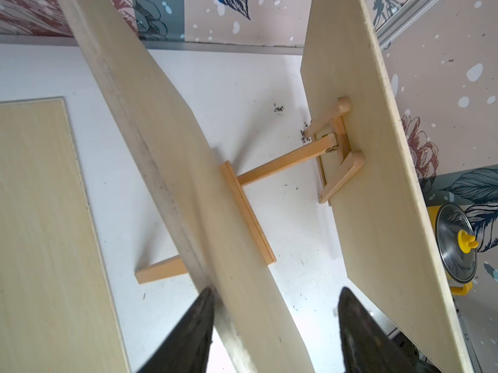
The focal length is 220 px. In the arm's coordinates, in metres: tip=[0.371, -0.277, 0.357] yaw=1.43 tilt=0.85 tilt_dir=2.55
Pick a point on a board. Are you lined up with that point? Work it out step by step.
Board: pixel (392, 261)
Spot straight below the gripper: (190, 254)
Error right in the image ≈ 0.189 m
Error up in the image ≈ 0.000 m
Image right, in the arm's axes = (cos(yaw), sin(yaw)) = (cos(1.43), sin(1.43)) = (0.140, 0.990)
Image up, in the arm's axes = (-sin(yaw), cos(yaw)) = (-0.990, 0.140)
Move = error right · image right + error up · image up = 0.189 · (0.140, 0.990) + 0.000 · (-0.990, 0.140) = (0.026, 0.187) m
New position = tip + move = (0.371, -0.277) + (0.026, 0.187) = (0.397, -0.090) m
Length of the move = √(0.026² + 0.187²) = 0.189 m
Lined up (within 0.02 m)? 0.189 ≥ 0.02, so no
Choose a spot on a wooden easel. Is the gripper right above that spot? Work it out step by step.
Wooden easel: pixel (334, 141)
Spot straight below the gripper: (190, 254)
Error right in the image ≈ 0.155 m
Error up in the image ≈ 0.146 m
Image right, in the arm's axes = (cos(yaw), sin(yaw)) = (cos(1.43), sin(1.43)) = (0.140, 0.990)
Image up, in the arm's axes = (-sin(yaw), cos(yaw)) = (-0.990, 0.140)
Move = error right · image right + error up · image up = 0.155 · (0.140, 0.990) + 0.146 · (-0.990, 0.140) = (-0.123, 0.174) m
New position = tip + move = (0.371, -0.277) + (-0.123, 0.174) = (0.248, -0.103) m
Length of the move = √((-0.123)² + 0.174²) = 0.213 m
Lined up (within 0.02 m)? 0.213 ≥ 0.02, so no
